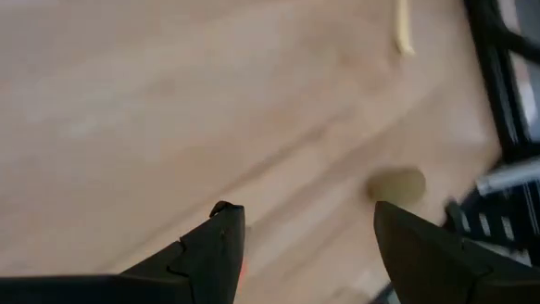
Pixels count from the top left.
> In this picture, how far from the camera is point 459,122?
It's roughly 48.8 centimeters from the lens.
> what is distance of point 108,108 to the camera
Close to 23.6 centimeters.
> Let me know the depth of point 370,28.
Somewhere near 38.2 centimeters.
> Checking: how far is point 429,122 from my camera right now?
Estimated at 44.5 centimeters.
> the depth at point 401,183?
It's 35.1 centimeters away.
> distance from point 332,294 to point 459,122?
Around 35.6 centimeters, point to point.
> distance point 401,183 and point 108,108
roughly 31.2 centimeters
